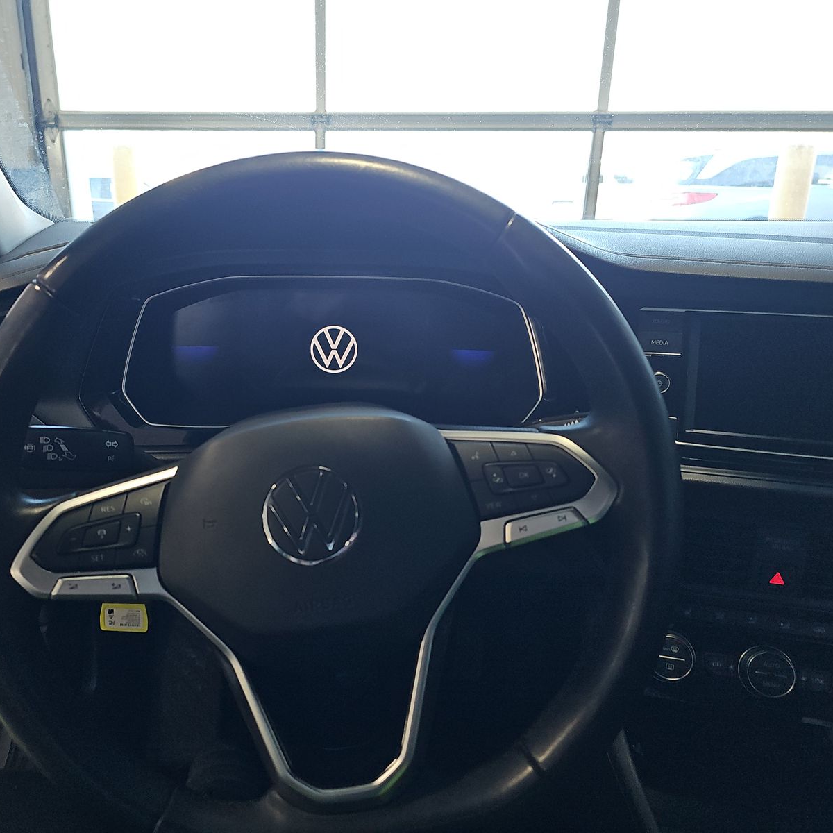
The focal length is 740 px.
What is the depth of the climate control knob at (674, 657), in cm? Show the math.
Edges: (681, 635), (666, 681)
Actual span ≈ 4.2 cm
Span in the image = √((681 − 666)² + (681 − 635)²) = 48 px
Distance = focal length × actual span ÷ span in the image = 740 × 4.2 ÷ 48 = 64.8 cm
